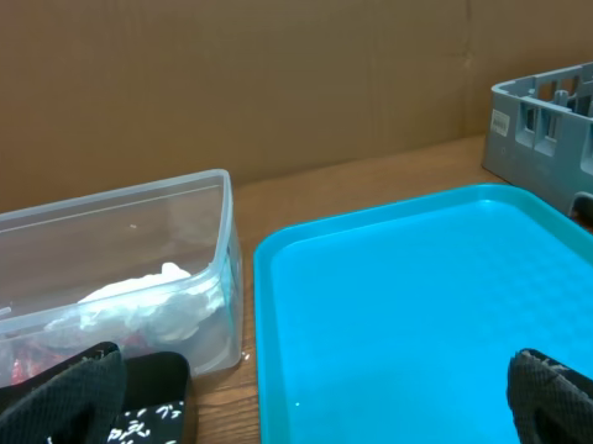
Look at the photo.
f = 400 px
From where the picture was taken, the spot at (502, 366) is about 26.4 centimetres away.
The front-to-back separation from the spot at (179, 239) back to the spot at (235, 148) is 16.3 centimetres.
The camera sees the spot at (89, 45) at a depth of 52.2 centimetres.
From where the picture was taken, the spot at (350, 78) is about 55.7 centimetres away.
